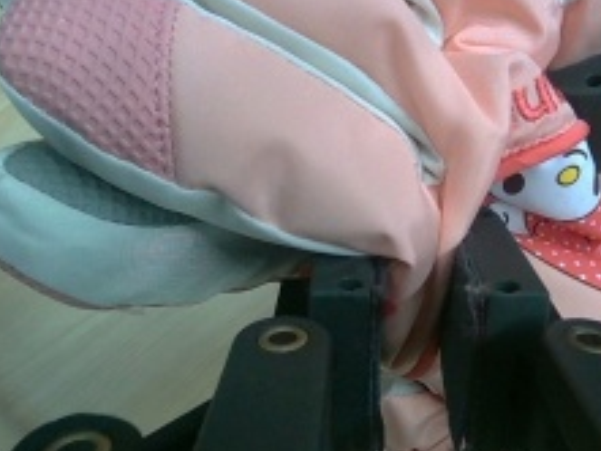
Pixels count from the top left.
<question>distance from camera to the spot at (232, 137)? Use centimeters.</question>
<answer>7.4</answer>
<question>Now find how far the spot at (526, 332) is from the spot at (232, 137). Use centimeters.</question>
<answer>4.3</answer>
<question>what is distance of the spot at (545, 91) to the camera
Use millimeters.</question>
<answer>90</answer>
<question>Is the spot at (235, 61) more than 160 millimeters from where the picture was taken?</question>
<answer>No</answer>
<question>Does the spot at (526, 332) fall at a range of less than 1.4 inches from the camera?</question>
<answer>No</answer>
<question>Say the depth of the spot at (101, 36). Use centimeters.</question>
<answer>7.2</answer>
